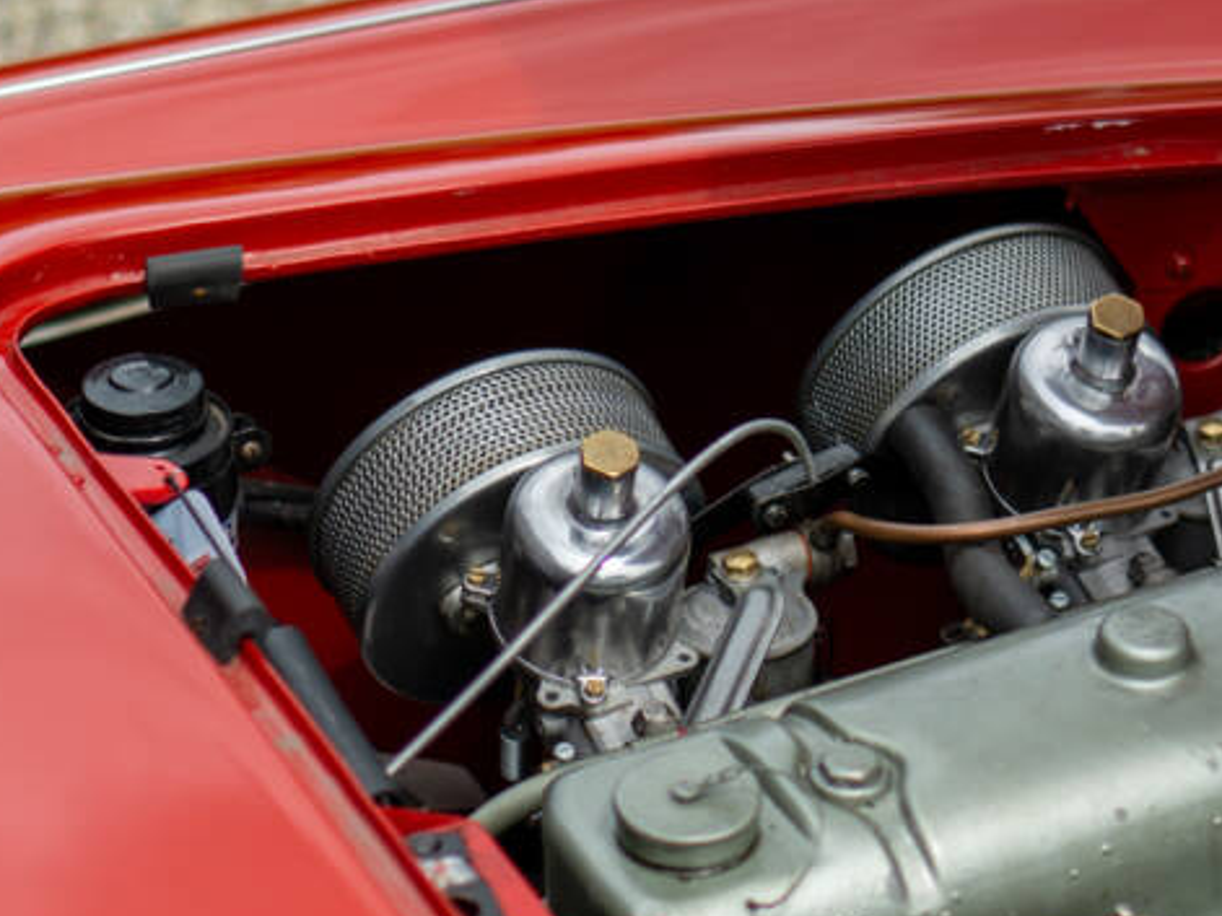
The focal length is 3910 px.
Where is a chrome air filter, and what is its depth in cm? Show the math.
Pixel: (455, 499)
Edges: (354, 629), (579, 354)
Size in pixels = sqrt((579 - 354)^2 + (629 - 354)^2) = 355 px
True size: about 14.7 cm
Depth = focal length * true size / size in pixels = 3910 * 14.7 / 355 = 161.9 cm
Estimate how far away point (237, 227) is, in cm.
165.7
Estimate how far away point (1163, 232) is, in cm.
183.6
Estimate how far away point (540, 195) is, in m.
1.696
